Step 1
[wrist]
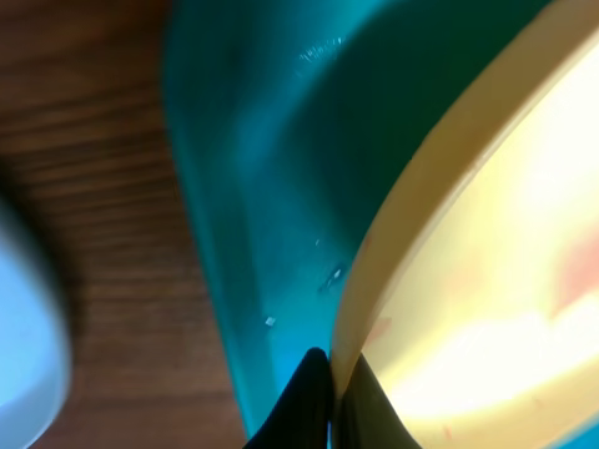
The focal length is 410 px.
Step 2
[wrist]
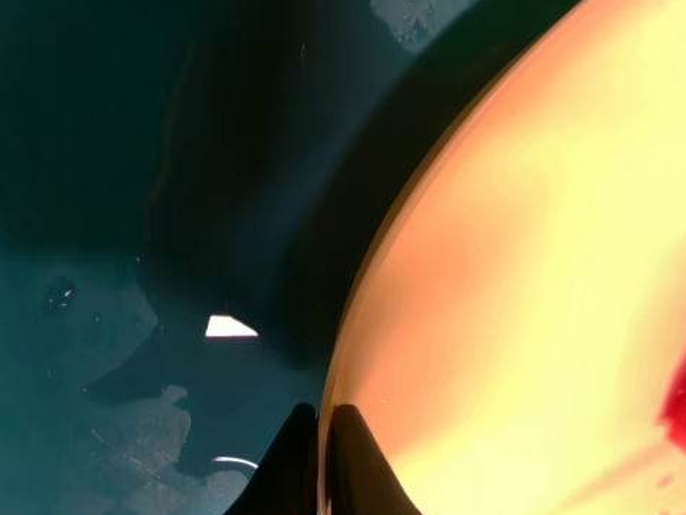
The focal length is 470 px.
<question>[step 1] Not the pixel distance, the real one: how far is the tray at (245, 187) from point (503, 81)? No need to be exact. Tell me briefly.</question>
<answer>~9 centimetres</answer>
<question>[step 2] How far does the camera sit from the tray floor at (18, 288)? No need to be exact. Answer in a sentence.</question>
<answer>That's 9 centimetres.</answer>
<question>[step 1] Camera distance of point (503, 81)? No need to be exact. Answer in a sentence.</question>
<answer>It's 6 centimetres away.</answer>
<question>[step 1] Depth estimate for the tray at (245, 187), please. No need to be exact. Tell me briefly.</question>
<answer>About 13 centimetres.</answer>
